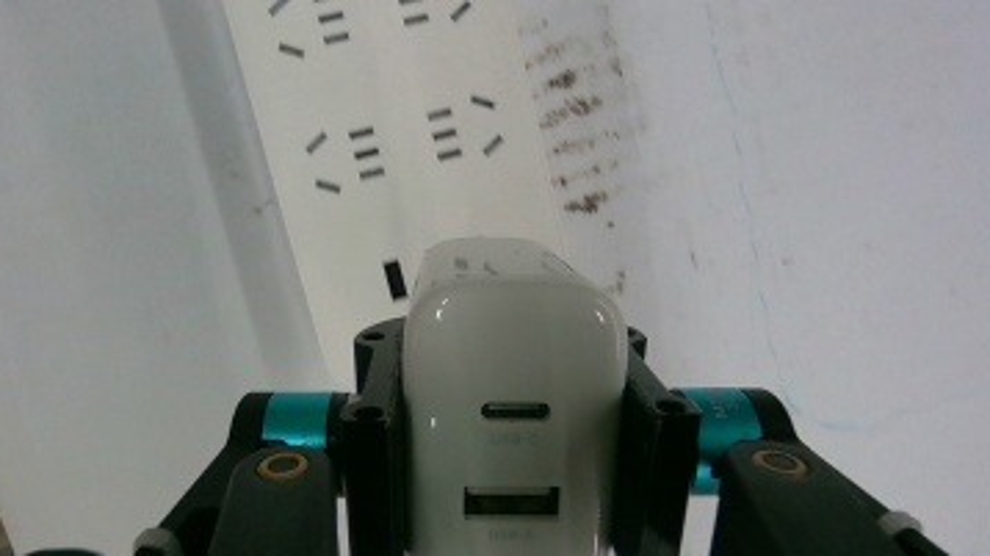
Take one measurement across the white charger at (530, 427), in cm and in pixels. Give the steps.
True span ~ 2.9 cm
Opposite edges: (410, 427), (618, 427)
Span in pixels = 618 - 410 = 208 px
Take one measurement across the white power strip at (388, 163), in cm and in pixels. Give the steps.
True span ~ 8.6 cm
Opposite edges: (277, 195), (538, 121)
Span in pixels = sqrt((538 - 277)**2 + (195 - 121)**2) = 271 px
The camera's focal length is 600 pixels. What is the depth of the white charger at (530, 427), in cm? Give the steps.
Distance = focal length * true span / span in pixels = 600 * 2.9 / 208 = 8.4 cm
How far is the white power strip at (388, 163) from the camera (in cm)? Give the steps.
Distance = focal length * true span / span in pixels = 600 * 8.6 / 271 = 19.0 cm
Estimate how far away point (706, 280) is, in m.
0.233
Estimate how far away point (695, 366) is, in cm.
23.7
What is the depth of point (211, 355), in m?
0.219
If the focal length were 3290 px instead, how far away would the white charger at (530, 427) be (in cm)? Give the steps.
Distance = focal length * true span / span in pixels = 3290 * 2.9 / 208 = 45.9 cm
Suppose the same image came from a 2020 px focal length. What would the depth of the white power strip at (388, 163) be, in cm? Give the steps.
Distance = focal length * true span / span in pixels = 2020 * 8.6 / 271 = 64.1 cm
